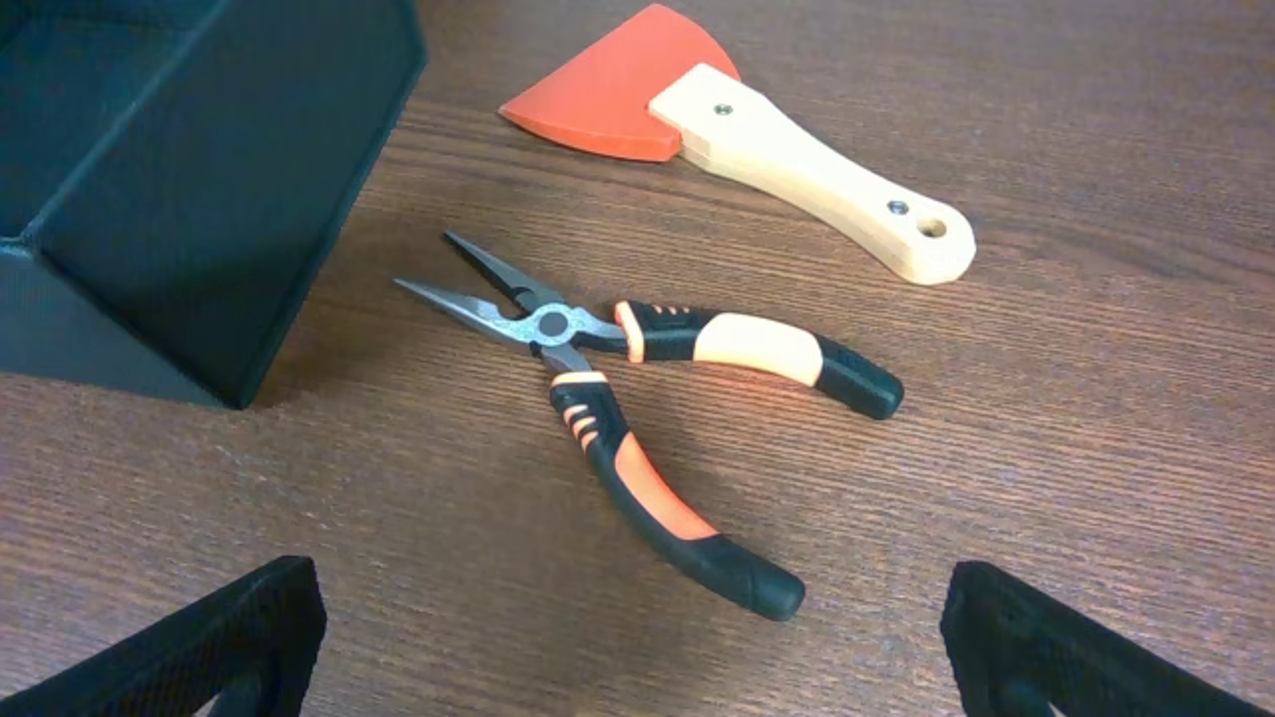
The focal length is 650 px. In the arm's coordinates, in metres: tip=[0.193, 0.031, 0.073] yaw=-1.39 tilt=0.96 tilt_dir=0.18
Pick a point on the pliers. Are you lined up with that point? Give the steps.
Pliers: at (658, 331)
Where the gripper would land if it went straight down: (634, 655)
Offset right in the image ≈ 0.007 m
Offset up in the image ≈ 0.089 m
Image right, in the arm's axes = (cos(yaw), sin(yaw)) = (cos(-1.39), sin(-1.39)) = (0.180, -0.984)
Image up, in the arm's axes = (-sin(yaw), cos(yaw)) = (0.984, 0.180)
Move = offset right * image right + offset up * image up = 0.007 * (0.180, -0.984) + 0.089 * (0.984, 0.180) = (0.089, 0.009) m
Goal = tip + move = (0.193, 0.031) + (0.089, 0.009) = (0.282, 0.040) m
Length of the move = sqrt(0.089^2 + 0.009^2) = 0.089 m
Lined up (within 0.02 m)? 0.089 >= 0.02, so no
